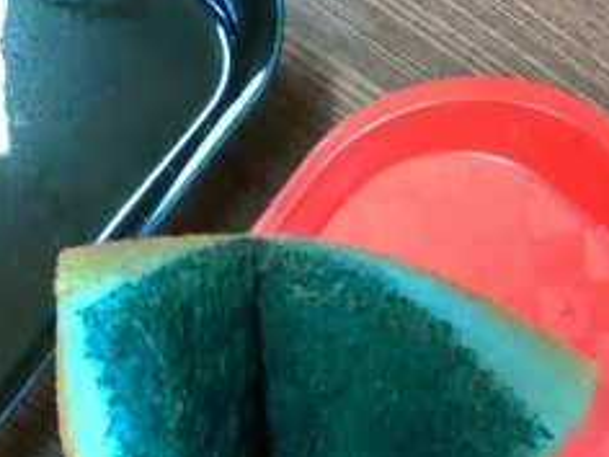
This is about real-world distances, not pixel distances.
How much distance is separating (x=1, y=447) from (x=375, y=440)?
144 millimetres

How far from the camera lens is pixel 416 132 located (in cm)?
19.4

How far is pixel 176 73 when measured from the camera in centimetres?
19.5

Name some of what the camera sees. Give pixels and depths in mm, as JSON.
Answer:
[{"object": "sponge", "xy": [305, 435], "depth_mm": 78}]

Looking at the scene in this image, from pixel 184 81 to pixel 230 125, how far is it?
0.048 feet

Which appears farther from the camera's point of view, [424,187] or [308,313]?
[424,187]

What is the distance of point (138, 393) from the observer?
0.072 metres

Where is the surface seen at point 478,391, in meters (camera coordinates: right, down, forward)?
(0.016, 0.015, 0.078)

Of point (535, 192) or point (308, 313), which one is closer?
point (308, 313)

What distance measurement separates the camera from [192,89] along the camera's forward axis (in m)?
0.195

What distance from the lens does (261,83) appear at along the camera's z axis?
0.633ft

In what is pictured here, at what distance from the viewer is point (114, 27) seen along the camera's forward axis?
194mm

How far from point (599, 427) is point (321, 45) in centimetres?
11.4

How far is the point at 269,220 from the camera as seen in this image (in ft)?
0.609

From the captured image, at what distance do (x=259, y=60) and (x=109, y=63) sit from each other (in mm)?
34

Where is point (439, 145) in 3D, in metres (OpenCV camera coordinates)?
(0.031, -0.019, 0.199)

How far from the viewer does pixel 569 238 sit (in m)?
0.203
